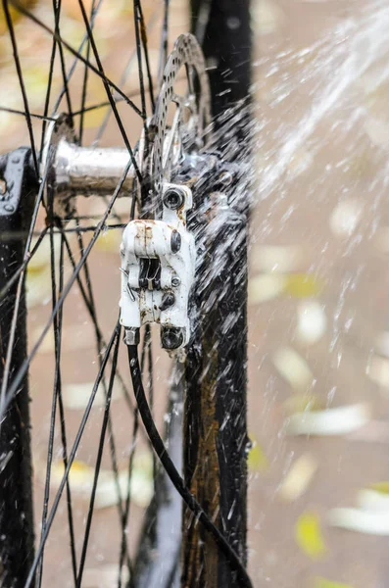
Q1. How far is the fallen leaf @ (106,480) located from the white brake caliper @ (160,270)? Report lengths in centimetres.
A1. Roughly 56 cm

Q2. Please determine whether the white brake caliper @ (160,270) is closer to the camera than the fallen leaf @ (106,480). Return a boolean.
A2. True

Q3. How distant is the point at (222,377) from the point at (314,79)? Report lengths in centimetres.
A3. Roughly 76 cm

Q4. Camera-to-point at (314,79) range? Report lengths in centimetres.
A4. Roughly 133 cm

